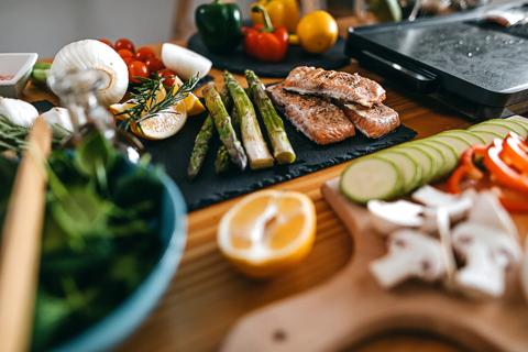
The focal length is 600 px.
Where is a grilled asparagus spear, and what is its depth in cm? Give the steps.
Position in the image: (249, 125)
Edge pixels: (227, 72), (264, 167)
Size in pixels = sqrt((264 - 227)**2 + (167 - 72)**2) = 102 px
Actual size ~ 10.5 cm
Distance from the camera = focal length * actual size / size in pixels = 600 * 10.5 / 102 = 61.8 cm
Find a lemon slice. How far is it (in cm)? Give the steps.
Position in the image: (267, 232)
Edge pixels: (222, 252), (315, 211)
Size in pixels = sqrt((315 - 222)**2 + (252 - 211)**2) = 102 px
Actual size ~ 7.8 cm
Distance from the camera = focal length * actual size / size in pixels = 600 * 7.8 / 102 = 45.9 cm
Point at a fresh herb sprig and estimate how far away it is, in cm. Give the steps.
Position in the image: (150, 97)
Edge pixels: (118, 114), (197, 78)
Size in pixels = sqrt((197 - 118)**2 + (114 - 78)**2) = 87 px
Actual size ~ 9.2 cm
Distance from the camera = focal length * actual size / size in pixels = 600 * 9.2 / 87 = 63.4 cm
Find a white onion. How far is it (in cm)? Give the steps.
Position in the image: (95, 62)
Edge pixels: (62, 48), (128, 85)
Size in pixels = sqrt((128 - 62)**2 + (85 - 48)**2) = 76 px
Actual size ~ 8.1 cm
Distance from the camera = focal length * actual size / size in pixels = 600 * 8.1 / 76 = 63.9 cm
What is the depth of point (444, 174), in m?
0.555
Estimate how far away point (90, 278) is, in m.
0.414
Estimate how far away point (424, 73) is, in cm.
69.2
